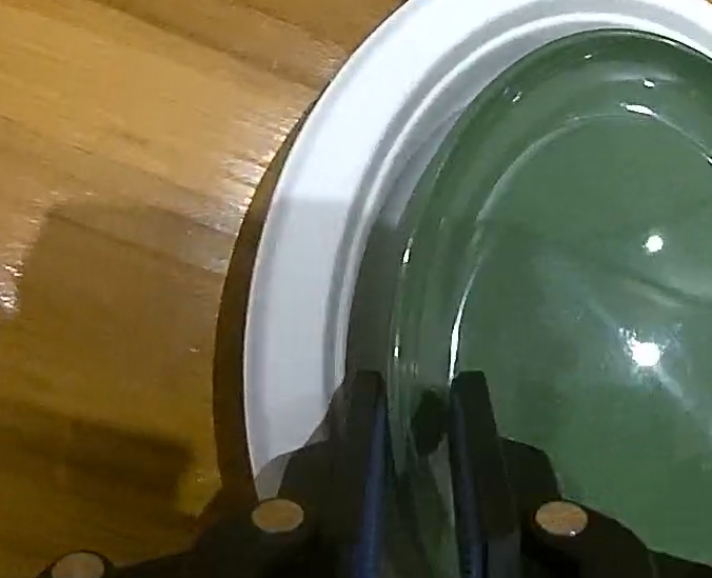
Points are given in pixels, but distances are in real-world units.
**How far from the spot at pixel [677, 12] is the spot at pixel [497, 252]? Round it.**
10 cm.

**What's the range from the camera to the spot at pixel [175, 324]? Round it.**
13 cm.

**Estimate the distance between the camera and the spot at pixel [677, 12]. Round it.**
16 cm.

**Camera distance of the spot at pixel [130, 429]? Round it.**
12 cm.

